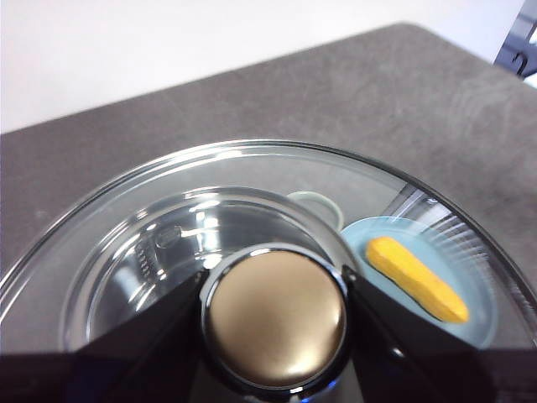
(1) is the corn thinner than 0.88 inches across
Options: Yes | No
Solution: No
